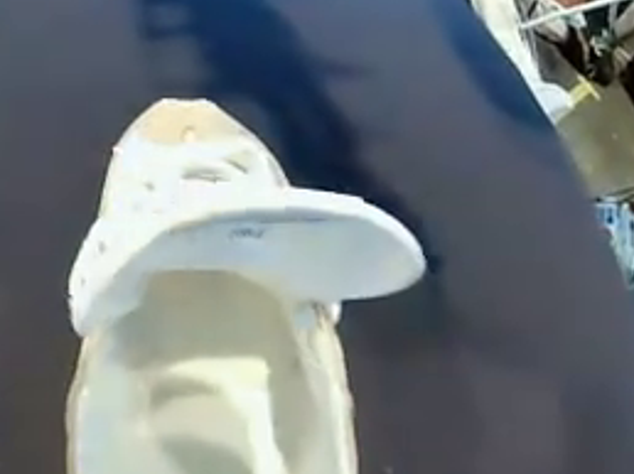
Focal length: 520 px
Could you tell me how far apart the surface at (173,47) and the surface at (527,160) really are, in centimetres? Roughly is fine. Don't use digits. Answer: twenty-seven centimetres
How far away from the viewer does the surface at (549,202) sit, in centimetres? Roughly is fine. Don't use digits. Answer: thirty-seven centimetres
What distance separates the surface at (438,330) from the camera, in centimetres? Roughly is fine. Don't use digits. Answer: twenty-eight centimetres
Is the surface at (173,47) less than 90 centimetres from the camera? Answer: yes
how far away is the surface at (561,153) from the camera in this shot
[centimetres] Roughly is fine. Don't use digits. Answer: forty centimetres
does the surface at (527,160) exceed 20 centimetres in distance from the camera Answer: yes
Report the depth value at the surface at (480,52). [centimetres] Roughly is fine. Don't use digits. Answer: forty-four centimetres
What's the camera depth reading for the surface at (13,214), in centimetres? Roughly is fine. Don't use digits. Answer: twenty-five centimetres
